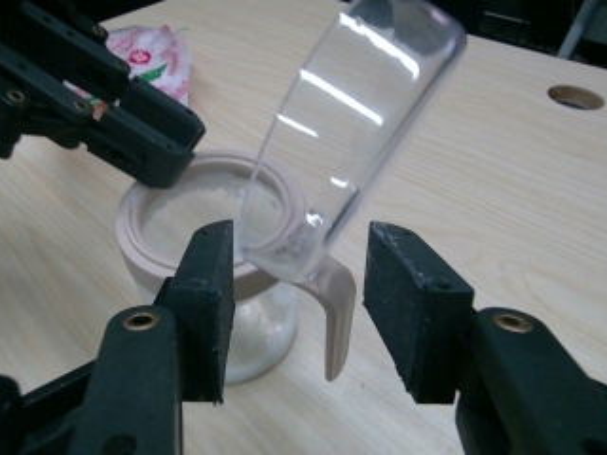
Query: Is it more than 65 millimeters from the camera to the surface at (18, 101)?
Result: yes
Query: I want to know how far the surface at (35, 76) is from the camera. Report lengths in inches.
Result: 5.6 inches
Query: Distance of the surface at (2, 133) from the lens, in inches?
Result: 5.7 inches
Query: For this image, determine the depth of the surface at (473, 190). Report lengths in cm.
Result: 32.7 centimeters
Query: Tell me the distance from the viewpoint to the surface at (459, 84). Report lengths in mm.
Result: 444 millimeters
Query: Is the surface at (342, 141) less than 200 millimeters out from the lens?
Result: yes
